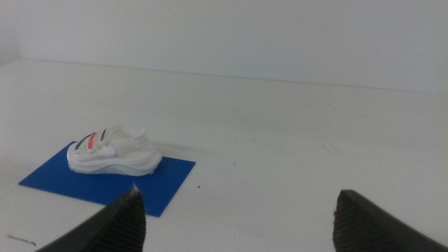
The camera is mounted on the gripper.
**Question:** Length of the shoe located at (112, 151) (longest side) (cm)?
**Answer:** 11.1 centimeters

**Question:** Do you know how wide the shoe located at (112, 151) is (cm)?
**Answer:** 6.0 centimeters

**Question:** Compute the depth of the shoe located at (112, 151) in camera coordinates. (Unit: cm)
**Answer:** 37.6 centimeters

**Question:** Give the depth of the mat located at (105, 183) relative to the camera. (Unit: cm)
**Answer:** 38.4 centimeters

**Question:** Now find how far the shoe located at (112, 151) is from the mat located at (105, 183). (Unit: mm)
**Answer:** 41 millimeters

